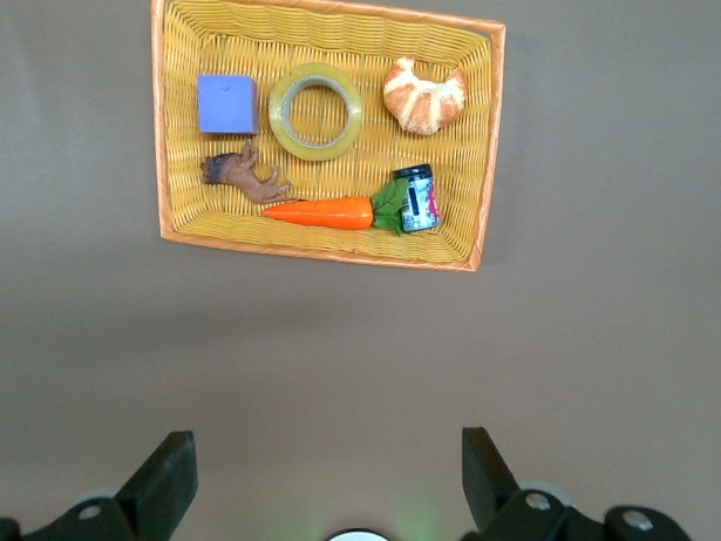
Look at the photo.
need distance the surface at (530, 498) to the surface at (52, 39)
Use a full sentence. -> The estimated distance from the surface at (52, 39) to the surface at (530, 498) is 709 mm.
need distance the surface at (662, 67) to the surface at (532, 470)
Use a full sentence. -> The estimated distance from the surface at (532, 470) to the surface at (662, 67) is 587 mm.
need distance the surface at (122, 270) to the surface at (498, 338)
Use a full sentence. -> The estimated distance from the surface at (498, 338) to the surface at (122, 270) is 530 mm.
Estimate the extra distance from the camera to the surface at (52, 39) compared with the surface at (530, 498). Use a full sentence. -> From the camera, the surface at (52, 39) is more distant than the surface at (530, 498) by 454 mm.
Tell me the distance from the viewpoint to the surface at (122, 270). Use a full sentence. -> Along the camera's viewing axis, the surface at (122, 270) is 616 mm out.
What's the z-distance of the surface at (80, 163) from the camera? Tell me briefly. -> The depth of the surface at (80, 163) is 589 mm.
